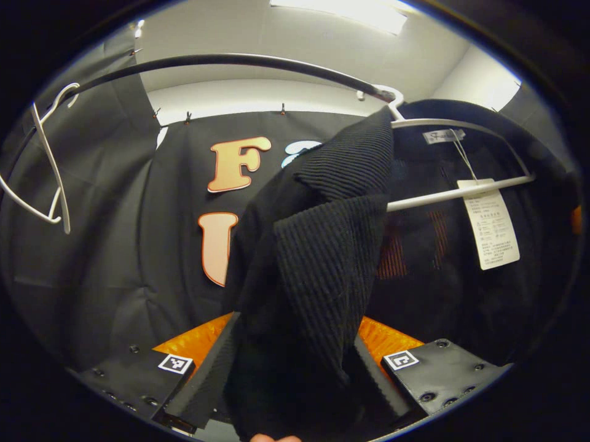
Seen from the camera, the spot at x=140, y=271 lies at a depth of 55 centimetres.
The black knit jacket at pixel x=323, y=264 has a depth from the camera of 9 centimetres.
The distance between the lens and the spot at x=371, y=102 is 147 centimetres.
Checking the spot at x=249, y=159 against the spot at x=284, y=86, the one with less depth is the spot at x=249, y=159.
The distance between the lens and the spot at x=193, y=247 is 67 centimetres.
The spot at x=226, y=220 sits 68 centimetres from the camera.
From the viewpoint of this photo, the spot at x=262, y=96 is 125 centimetres away.
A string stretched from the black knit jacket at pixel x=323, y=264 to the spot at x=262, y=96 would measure 165 centimetres.
